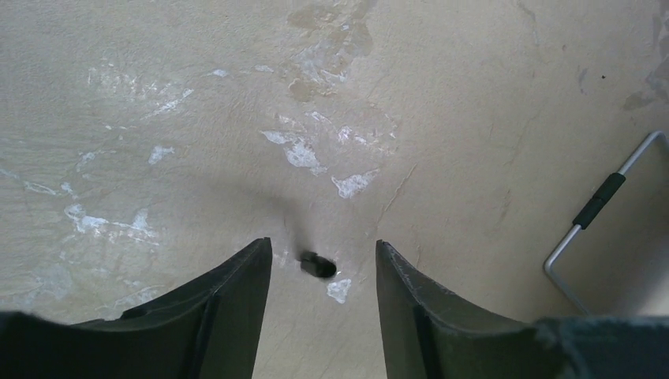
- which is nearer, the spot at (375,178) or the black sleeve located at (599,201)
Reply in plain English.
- That would be the spot at (375,178).
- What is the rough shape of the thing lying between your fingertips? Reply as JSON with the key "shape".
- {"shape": "oblong"}
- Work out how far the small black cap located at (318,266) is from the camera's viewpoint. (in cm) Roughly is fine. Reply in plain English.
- Estimated at 21 cm.
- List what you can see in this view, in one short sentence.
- I see two black gripper fingers, a small black object, a metal handle with a black grip, and a beige surface with whitish marks.
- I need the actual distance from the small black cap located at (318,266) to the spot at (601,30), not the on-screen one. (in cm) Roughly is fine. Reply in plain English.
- About 26 cm, straight-line.
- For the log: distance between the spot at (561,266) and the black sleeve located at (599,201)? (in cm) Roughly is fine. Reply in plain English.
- ~6 cm
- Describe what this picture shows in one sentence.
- Your two open black gripper fingers are above a scuffed beige surface with a small dark object on it, and a metal handle with a black grip is off to the right.
